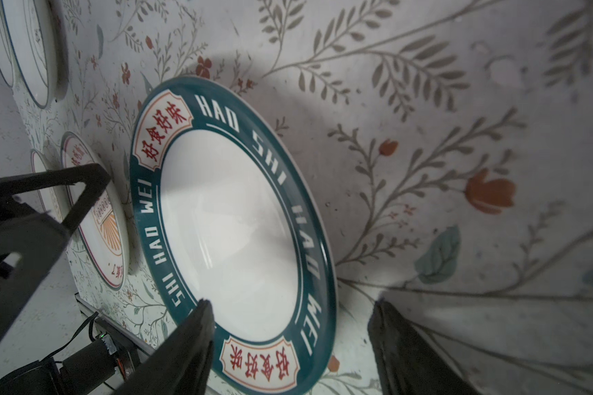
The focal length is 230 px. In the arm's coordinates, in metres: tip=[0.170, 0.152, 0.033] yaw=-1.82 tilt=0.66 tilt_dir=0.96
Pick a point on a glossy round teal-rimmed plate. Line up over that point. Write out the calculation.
Glossy round teal-rimmed plate: pixel (230, 226)
Spot straight below the gripper: (313, 297)
Error right in the image ≈ -0.063 m
Error up in the image ≈ 0.016 m
Image right, in the arm's axes = (cos(yaw), sin(yaw)) = (cos(-1.82), sin(-1.82)) = (-0.247, -0.969)
Image up, in the arm's axes = (-sin(yaw), cos(yaw)) = (0.969, -0.247)
Move = error right × image right + error up × image up = -0.063 × (-0.247, -0.969) + 0.016 × (0.969, -0.247) = (0.031, 0.057) m
Target = tip + move = (0.170, 0.152) + (0.031, 0.057) = (0.201, 0.209) m
Length of the move = √(0.031² + 0.057²) = 0.065 m
Already lined up (within 0.02 m)? 0.065 ≥ 0.02, so no
